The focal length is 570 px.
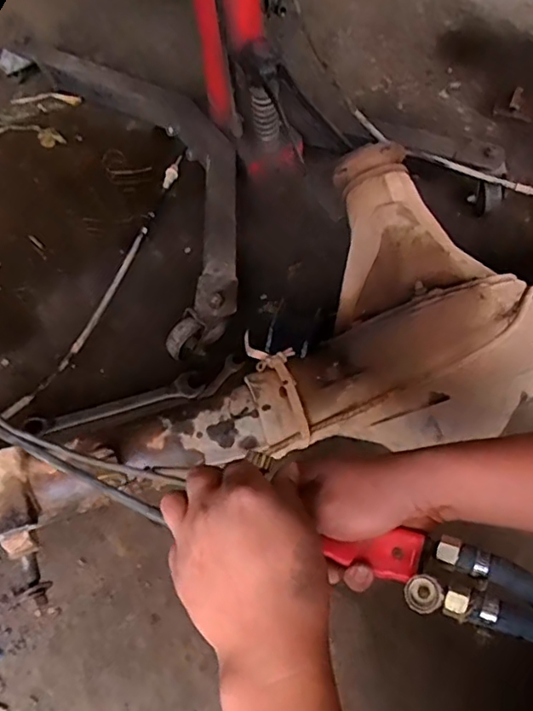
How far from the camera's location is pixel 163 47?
1.233m

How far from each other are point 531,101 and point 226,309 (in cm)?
75.2

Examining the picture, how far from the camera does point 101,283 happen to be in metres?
0.927

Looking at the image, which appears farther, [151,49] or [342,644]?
[151,49]

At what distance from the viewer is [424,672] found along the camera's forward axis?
2.055 ft

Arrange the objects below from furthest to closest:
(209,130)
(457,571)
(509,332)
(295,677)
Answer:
(209,130) > (509,332) > (457,571) > (295,677)

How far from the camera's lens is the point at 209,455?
600 millimetres

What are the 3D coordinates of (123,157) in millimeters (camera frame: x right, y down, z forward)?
(-264, -365, 1066)

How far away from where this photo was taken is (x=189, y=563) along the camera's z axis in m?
0.345

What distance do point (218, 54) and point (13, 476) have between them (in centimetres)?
70.6

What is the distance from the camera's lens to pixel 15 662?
2.156ft

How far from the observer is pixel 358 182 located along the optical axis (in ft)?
2.380

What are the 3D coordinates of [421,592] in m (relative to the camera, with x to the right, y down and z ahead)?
(0.097, 0.147, 0.352)

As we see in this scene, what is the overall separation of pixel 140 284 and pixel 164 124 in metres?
0.331

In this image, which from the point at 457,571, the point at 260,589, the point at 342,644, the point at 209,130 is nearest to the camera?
the point at 260,589

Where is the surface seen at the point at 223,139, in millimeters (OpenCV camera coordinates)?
(-75, -379, 1010)

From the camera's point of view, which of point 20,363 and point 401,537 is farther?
point 20,363

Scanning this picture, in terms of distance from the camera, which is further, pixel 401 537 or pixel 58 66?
pixel 58 66

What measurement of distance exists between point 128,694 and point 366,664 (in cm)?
26.9

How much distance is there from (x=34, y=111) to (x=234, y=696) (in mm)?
1134

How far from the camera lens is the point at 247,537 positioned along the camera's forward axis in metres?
0.329

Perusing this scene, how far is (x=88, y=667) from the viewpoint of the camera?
65.7cm

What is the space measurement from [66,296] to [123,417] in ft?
0.778
